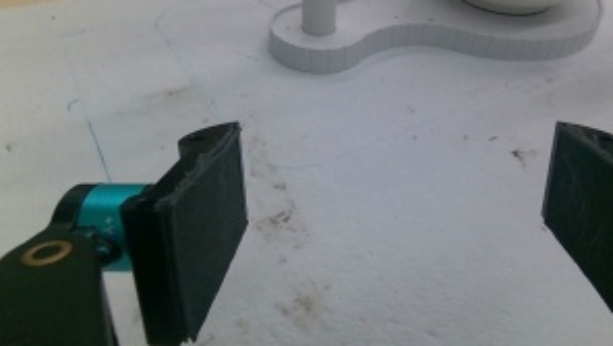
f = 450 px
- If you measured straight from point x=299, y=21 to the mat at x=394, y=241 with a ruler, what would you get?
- Approximately 15.2 cm.
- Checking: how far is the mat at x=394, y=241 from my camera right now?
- The mat at x=394, y=241 sits about 17.8 cm away.
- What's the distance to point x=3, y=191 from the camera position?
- Estimated at 19.7 cm.
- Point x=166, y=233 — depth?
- The camera is 7.5 cm from point x=166, y=233.
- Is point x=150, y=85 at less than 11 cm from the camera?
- No
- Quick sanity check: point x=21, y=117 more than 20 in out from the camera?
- No
